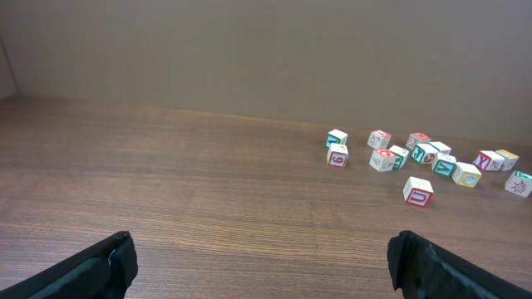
Operator: If the goal is clearance from the pale cube @ (383,157), is the correct sideways move for the gripper right or left?
Robot: left
Operator: What's the sideways direction that gets the gripper in line with the pale block @ (418,192)?
Robot: right
Operator: Would the gripper's fingertips pass the pale cube @ (383,157) on a forward move of 68 cm? (yes/no)
Robot: yes
